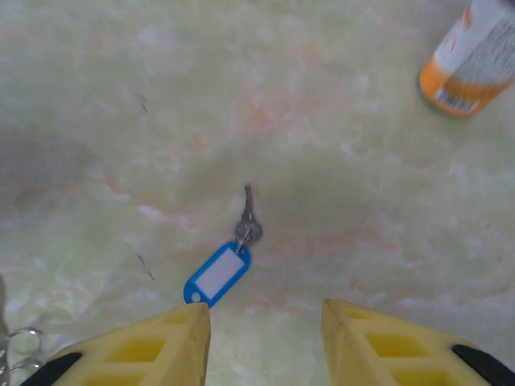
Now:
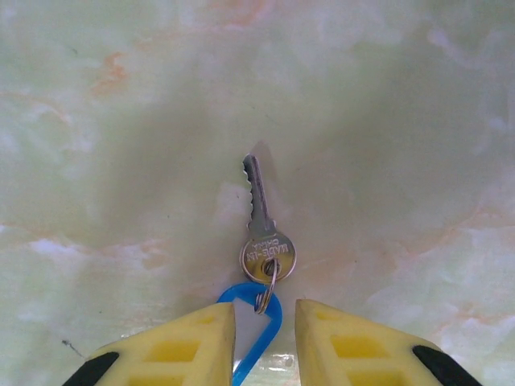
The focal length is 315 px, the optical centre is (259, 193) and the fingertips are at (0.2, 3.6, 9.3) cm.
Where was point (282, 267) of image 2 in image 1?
[254, 238]
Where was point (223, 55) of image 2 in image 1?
[245, 141]
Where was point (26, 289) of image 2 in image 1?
[130, 226]
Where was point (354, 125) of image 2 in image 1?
[300, 179]
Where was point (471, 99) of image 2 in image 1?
[360, 175]
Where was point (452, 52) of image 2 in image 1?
[350, 154]
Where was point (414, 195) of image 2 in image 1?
[327, 217]
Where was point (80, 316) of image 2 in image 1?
[150, 245]
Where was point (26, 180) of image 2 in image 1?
[146, 178]
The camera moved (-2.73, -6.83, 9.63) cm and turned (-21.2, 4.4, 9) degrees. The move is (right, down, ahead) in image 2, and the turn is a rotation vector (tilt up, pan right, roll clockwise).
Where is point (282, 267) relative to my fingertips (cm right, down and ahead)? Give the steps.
Same point in image 1: (254, 238)
Lens distortion: small
With the camera's turn undone = (254, 238) rotated by (21.2, -4.4, -9) degrees = (227, 122)
Parallax in y = 122 - 267 = -145 px
Pixels from centre = 122 - 193 = -71 px
Depth = (focal length * move down - pixels from centre * move ahead) / parallax = (315 * (-6.83) - (-71) * 9.63) / (-145) = (-2151.45 - (-683.73)) / (-145) = -1467.72 / (-145) = 10.1 cm
Right of the camera = (x - centre x) * depth / focal length = (282 - 259) * 10.1 / 315 = 0.7 cm
Down from the camera = (y - centre y) * depth / focal length = (267 - 193) * 10.1 / 315 = 2.4 cm
From the fingertips = (right, down, depth) - fingertips = (0.7, 2.4, 10.1) - (0.2, 3.6, 9.3) = (0.5, -1.2, 0.8) cm
Between the fingers? maybe
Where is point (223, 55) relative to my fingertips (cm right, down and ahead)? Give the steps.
Same point in image 1: (245, 141)
Lens distortion: small
With the camera's turn undone = (245, 141) rotated by (21.2, -4.4, -9) degrees = (197, 12)
Parallax in y = 12 - 55 = -43 px
Pixels from centre = 12 - 193 = -181 px
Depth = (focal length * move down - pixels from centre * move ahead) / parallax = (315 * (-6.83) - (-181) * 9.63) / (-43) = (-2151.45 - (-1743.03)) / (-43) = -408.42 / (-43) = 9.5 cm
Right of the camera = (x - centre x) * depth / focal length = (223 - 259) * 9.5 / 315 = -1.1 cm
Down from the camera = (y - centre y) * depth / focal length = (55 - 193) * 9.5 / 315 = -4.2 cm
From the fingertips = (right, down, depth) - fingertips = (-1.1, -4.2, 9.5) - (0.2, 3.6, 9.3) = (-1.3, -7.8, 0.2) cm
Between the fingers? no
